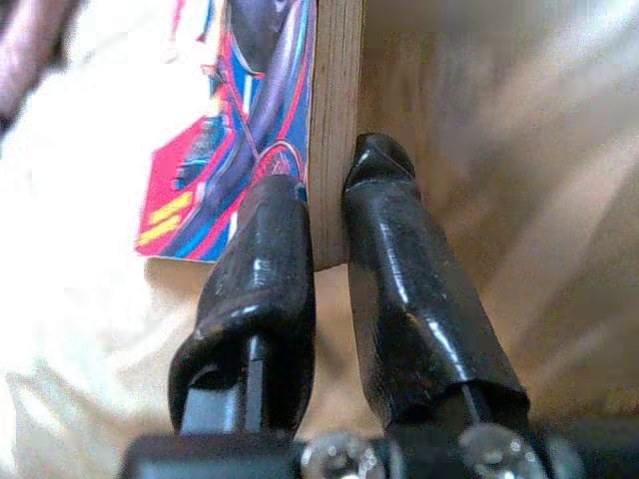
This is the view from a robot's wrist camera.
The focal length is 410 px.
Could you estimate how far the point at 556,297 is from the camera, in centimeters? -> 11.4 cm
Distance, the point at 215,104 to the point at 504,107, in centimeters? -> 11.0 cm
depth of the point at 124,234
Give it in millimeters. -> 183 mm
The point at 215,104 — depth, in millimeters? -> 165 mm
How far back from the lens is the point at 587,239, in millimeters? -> 109 mm
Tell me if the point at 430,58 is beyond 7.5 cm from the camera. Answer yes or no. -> yes
